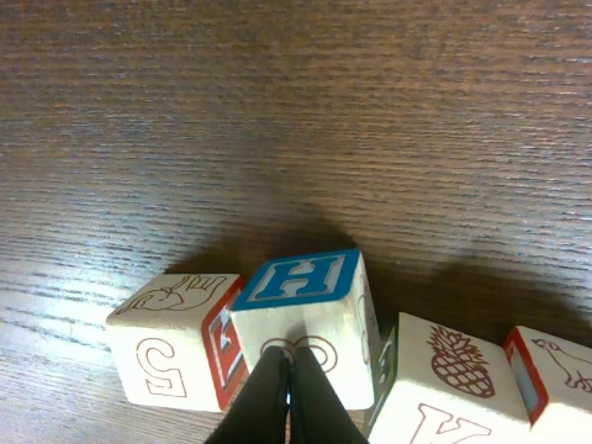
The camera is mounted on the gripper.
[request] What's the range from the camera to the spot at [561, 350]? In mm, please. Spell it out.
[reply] One hundred four millimetres
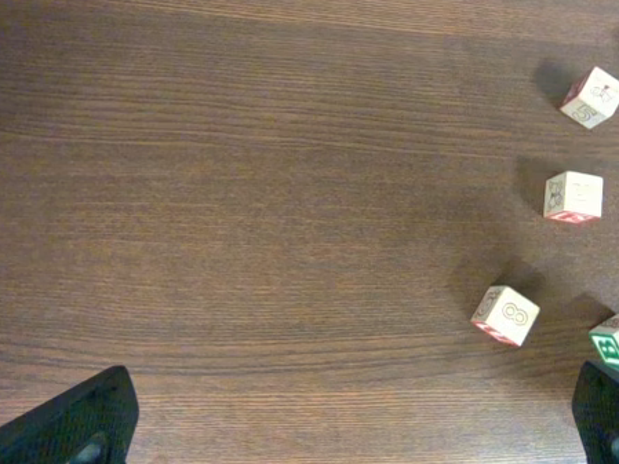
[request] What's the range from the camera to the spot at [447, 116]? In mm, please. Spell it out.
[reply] Three hundred forty-six millimetres
